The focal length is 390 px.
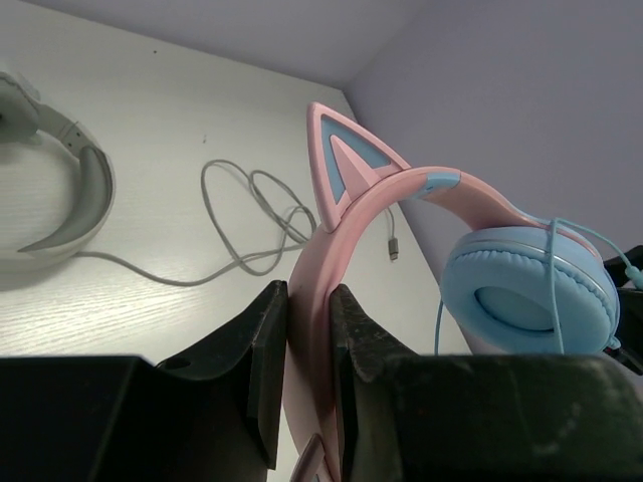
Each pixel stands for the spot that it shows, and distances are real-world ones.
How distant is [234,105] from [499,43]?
1.662 feet

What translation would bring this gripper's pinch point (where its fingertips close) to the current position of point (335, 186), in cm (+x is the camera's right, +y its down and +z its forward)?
(1.0, -3.9, 0.1)

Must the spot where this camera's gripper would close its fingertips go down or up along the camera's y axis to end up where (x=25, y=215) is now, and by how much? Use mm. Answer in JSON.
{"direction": "up", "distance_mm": 47}

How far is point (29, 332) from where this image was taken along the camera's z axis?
34.4cm

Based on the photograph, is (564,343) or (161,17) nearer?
(564,343)

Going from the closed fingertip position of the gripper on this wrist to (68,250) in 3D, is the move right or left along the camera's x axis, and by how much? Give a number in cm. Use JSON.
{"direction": "left", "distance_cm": 22.8}

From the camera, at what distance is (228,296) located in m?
0.50

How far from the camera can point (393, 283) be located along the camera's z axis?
0.74 meters

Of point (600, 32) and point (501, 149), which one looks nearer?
point (600, 32)

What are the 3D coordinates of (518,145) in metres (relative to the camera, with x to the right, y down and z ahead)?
(0.365, -0.191, 0.732)

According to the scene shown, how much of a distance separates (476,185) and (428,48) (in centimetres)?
75.6

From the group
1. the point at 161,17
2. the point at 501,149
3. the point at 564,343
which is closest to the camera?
the point at 564,343

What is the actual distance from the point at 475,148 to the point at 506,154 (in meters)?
0.06

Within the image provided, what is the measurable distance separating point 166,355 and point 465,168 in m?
0.66

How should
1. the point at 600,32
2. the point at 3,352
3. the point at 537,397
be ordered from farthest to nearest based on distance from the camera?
the point at 600,32
the point at 3,352
the point at 537,397

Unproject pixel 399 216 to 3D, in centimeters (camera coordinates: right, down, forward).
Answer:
(16.6, -6.7, 87.2)

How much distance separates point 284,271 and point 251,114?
0.30 m

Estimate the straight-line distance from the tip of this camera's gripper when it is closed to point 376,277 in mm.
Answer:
579

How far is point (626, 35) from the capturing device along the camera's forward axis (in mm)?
610

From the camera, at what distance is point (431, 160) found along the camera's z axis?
2.787 ft

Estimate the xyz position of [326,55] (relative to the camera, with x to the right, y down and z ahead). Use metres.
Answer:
(0.003, -0.405, 0.829)

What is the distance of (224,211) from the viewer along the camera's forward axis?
0.55 m

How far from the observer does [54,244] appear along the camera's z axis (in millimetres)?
347

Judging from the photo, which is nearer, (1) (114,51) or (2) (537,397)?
(2) (537,397)

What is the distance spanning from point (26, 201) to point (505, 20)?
806mm

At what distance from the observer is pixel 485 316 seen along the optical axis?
21.5 centimetres

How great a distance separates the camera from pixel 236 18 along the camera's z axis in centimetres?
64.9
